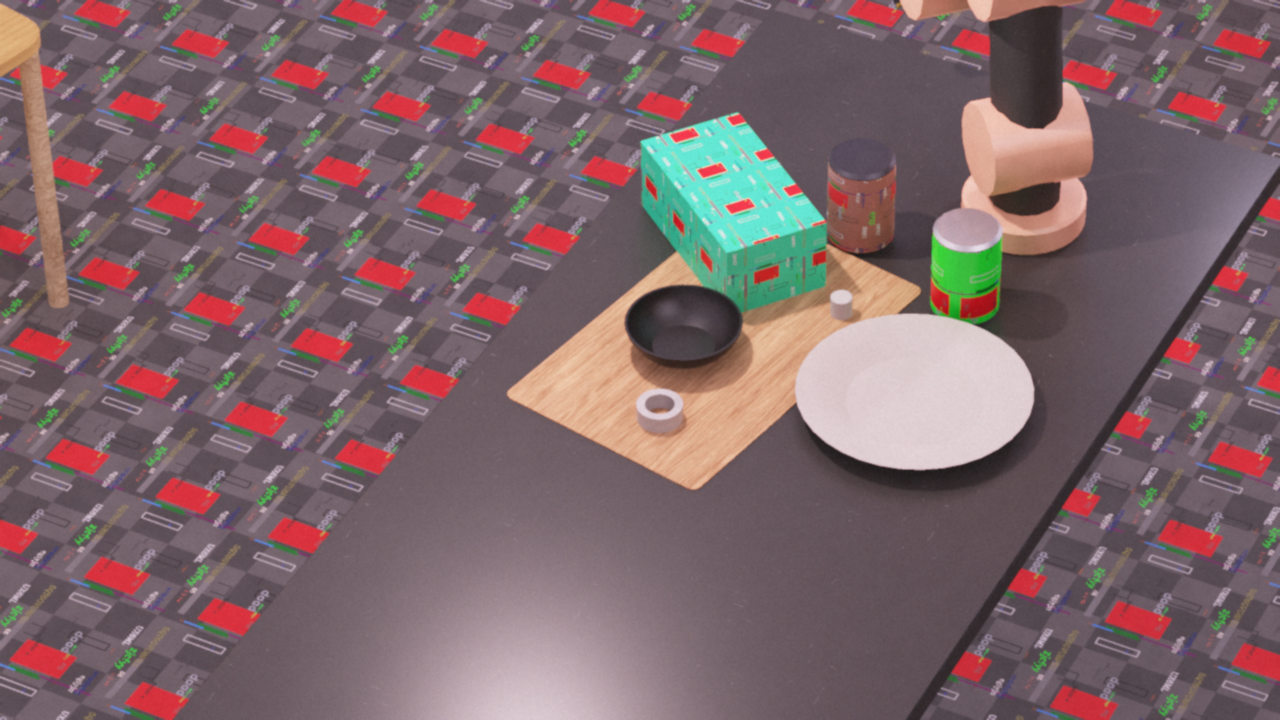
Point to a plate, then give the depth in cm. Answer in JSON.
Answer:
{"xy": [914, 391], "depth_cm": 481.5}

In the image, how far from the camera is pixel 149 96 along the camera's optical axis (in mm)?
6650

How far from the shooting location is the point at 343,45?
22.107 ft

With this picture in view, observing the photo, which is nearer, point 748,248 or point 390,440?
point 748,248

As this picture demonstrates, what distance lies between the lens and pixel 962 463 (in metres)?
4.70

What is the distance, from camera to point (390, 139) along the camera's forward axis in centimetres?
656.3

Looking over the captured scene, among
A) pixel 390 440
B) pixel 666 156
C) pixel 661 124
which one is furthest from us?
pixel 661 124

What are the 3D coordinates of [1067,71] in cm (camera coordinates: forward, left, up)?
(666.4, -62.5, 42.2)

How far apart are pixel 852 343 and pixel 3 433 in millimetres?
1634

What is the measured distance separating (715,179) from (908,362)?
304 millimetres

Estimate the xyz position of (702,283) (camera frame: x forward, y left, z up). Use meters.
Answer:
(4.959, -0.068, 0.083)

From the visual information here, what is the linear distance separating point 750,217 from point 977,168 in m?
0.27

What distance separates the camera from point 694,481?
4717 millimetres

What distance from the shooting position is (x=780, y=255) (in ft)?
16.07

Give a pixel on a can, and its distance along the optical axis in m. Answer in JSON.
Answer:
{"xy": [966, 265], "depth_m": 4.845}

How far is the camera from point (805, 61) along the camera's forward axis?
527.2 cm

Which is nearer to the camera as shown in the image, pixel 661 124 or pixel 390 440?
pixel 390 440

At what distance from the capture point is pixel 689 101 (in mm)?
6622

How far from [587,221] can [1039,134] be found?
5.163 feet
